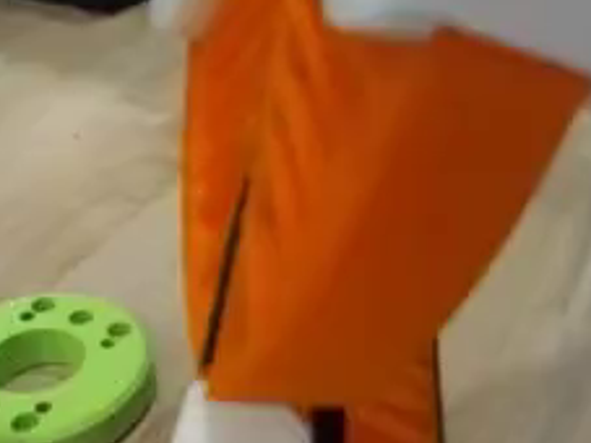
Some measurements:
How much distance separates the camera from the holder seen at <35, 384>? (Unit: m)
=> 0.411 meters
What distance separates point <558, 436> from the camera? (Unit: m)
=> 0.382 meters
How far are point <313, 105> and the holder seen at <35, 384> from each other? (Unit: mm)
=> 325 millimeters
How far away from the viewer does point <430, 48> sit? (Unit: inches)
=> 3.9 inches
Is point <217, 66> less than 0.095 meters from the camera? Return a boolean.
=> false
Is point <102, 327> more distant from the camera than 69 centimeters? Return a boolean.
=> false
